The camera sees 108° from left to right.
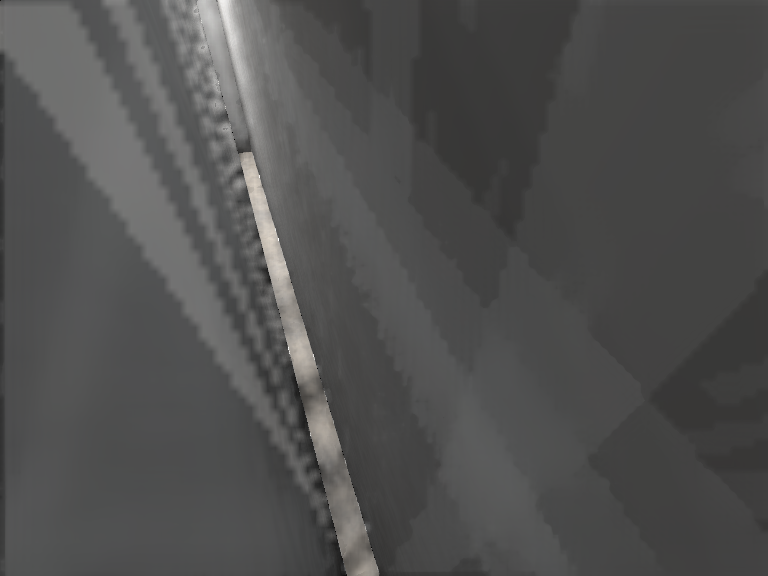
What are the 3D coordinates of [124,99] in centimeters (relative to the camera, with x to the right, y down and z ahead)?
(-7.0, -5.1, 7.6)

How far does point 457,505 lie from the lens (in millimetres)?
191

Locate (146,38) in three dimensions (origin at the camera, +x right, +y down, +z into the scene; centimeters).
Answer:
(-10.2, -10.8, 12.1)

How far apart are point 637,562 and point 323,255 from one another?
404 mm

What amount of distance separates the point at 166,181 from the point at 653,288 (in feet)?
0.462

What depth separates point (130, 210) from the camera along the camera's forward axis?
62 millimetres

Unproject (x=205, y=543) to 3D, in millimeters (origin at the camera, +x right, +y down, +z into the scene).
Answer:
(-35, 50, 55)

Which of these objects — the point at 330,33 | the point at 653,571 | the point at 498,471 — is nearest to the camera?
the point at 653,571

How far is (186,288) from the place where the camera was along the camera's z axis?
0.085m

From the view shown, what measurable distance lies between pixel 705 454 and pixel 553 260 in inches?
2.07

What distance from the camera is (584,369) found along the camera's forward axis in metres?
0.081

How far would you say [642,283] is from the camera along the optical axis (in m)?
0.063

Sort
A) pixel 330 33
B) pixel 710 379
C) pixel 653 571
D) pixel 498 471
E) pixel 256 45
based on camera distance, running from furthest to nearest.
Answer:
1. pixel 256 45
2. pixel 330 33
3. pixel 498 471
4. pixel 653 571
5. pixel 710 379

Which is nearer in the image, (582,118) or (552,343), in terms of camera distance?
(582,118)

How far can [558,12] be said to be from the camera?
0.065m

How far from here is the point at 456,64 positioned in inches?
3.81

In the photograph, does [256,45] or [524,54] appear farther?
[256,45]

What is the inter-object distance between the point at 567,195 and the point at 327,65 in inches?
8.62

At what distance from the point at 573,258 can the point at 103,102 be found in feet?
0.392

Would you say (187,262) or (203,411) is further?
(187,262)

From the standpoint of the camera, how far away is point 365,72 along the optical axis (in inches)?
6.26

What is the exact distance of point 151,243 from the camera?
0.068 metres

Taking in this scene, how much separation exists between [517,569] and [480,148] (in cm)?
19.8
